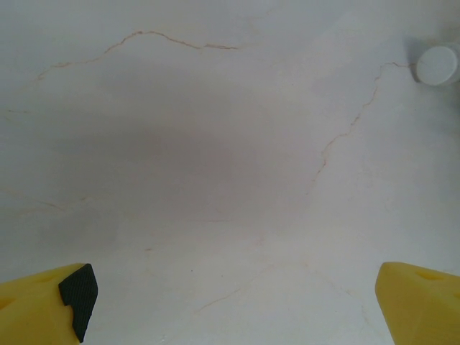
Q1. The white cap: does the gripper go up or down in its camera picture to point straight at it?
A1. up

Q2. can u tell if the white cap is left or right of gripper
A2. right

Q3. How far forward until the jaws are level with the white cap?
A3. 0.224 m

